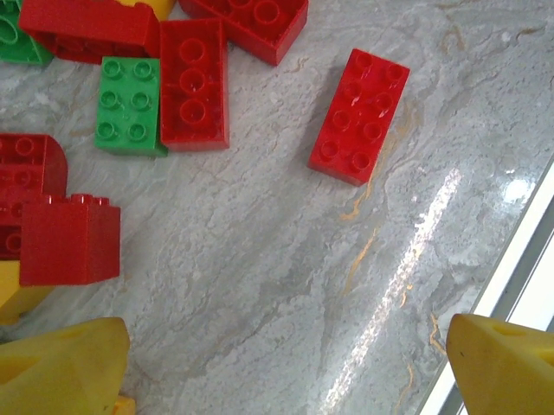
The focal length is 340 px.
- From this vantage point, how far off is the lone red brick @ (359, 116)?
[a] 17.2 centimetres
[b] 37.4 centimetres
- a
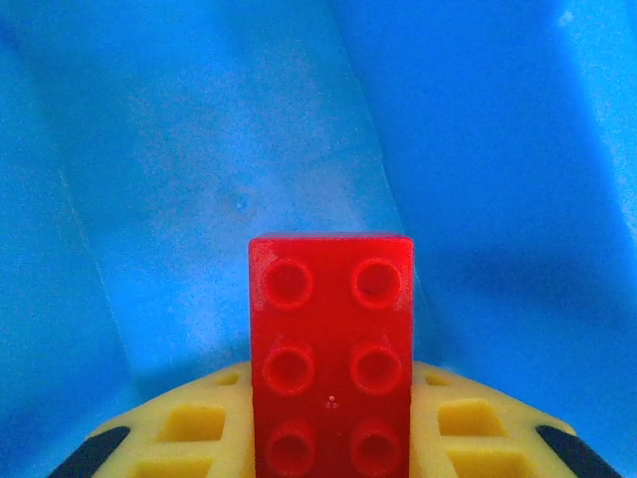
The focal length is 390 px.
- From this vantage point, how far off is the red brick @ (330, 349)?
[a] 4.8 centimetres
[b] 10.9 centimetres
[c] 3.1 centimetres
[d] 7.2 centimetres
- d
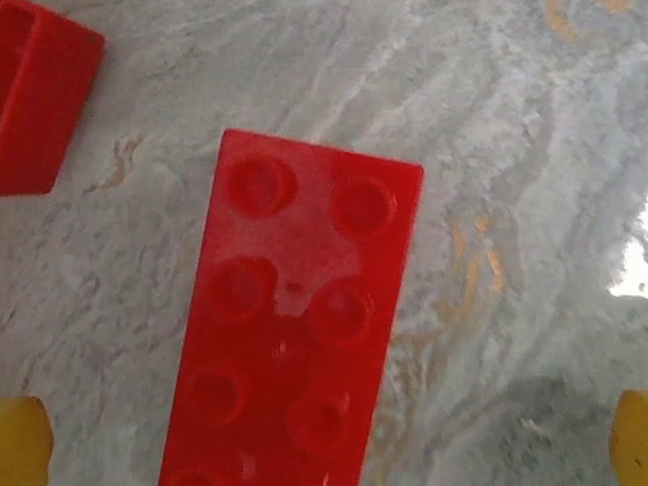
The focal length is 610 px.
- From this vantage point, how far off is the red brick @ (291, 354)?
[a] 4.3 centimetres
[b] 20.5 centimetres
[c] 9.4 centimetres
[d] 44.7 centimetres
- c
